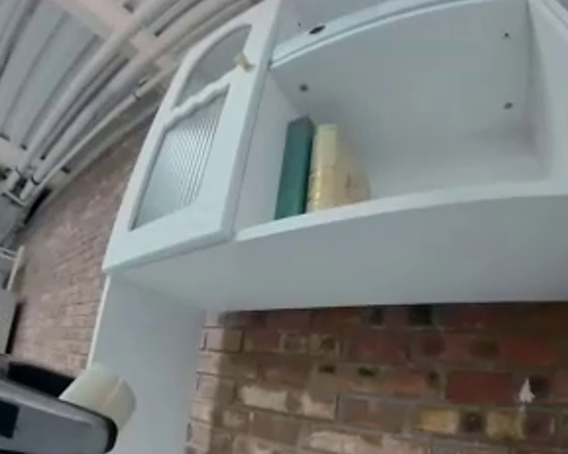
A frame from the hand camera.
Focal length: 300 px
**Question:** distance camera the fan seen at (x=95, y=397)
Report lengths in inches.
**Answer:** About 5.4 in.

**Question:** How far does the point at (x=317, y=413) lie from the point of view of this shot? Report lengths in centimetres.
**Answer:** 48.6 cm or so.

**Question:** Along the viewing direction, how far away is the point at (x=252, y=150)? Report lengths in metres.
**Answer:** It's 0.420 m away.

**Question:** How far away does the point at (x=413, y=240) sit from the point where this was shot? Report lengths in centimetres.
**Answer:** It's about 29.4 cm away.

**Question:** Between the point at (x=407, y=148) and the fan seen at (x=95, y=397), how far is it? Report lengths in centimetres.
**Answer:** Around 64.5 cm, point to point.

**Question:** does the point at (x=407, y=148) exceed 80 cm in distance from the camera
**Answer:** No.

